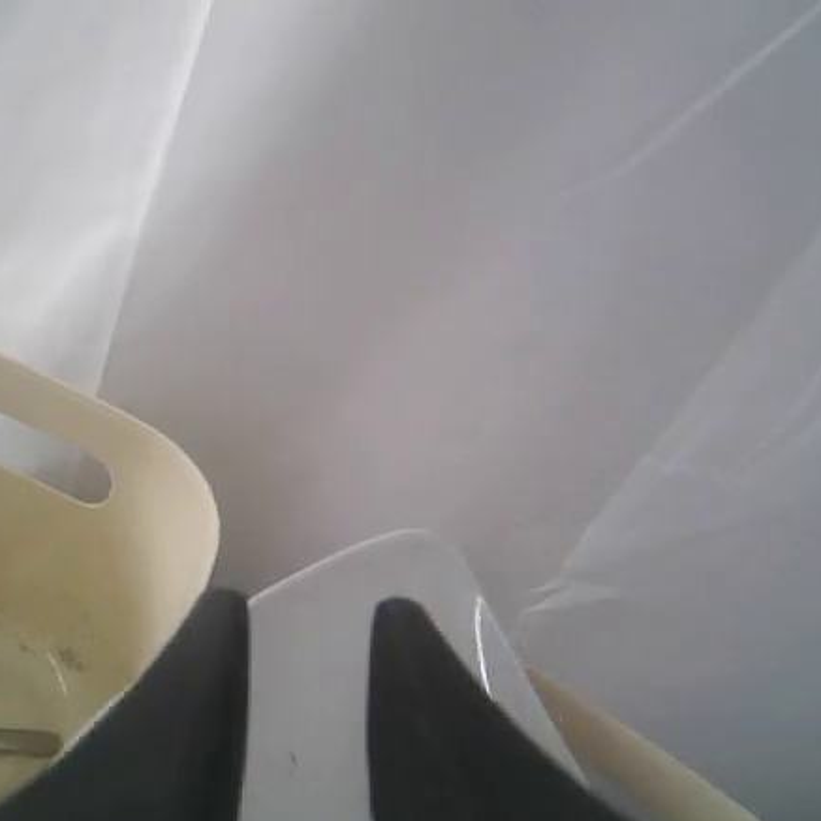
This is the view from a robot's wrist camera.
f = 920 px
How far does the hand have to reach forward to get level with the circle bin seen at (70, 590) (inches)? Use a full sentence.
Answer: To be level with the circle bin seen at (70, 590), the gripper must still advance 10.0 inches.
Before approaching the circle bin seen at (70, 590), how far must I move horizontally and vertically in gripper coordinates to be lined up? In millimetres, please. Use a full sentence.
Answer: To line the gripper up with the circle bin seen at (70, 590) in its own frame, it should move 104 millimetres left and 142 millimetres down.
